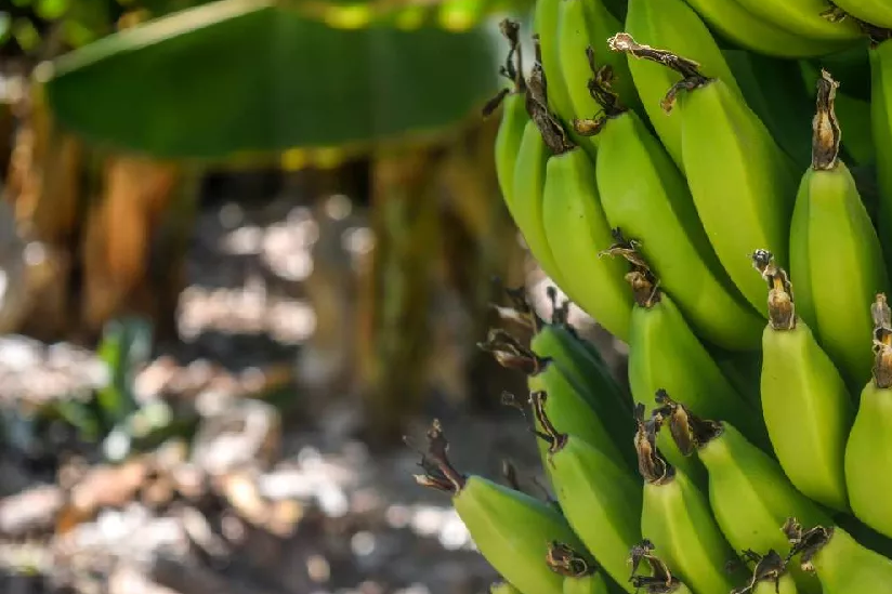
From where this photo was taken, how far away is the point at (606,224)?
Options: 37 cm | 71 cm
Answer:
71 cm
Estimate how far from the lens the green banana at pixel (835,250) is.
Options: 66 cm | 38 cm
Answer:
66 cm
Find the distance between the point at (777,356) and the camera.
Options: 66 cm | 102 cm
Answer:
66 cm
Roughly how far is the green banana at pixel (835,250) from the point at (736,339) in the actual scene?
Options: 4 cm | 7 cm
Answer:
7 cm
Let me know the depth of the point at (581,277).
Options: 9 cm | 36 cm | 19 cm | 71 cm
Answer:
71 cm
